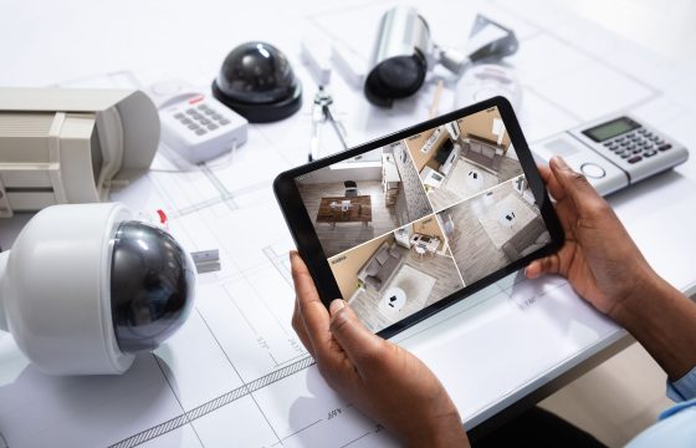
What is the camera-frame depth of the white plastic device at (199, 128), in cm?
103.0
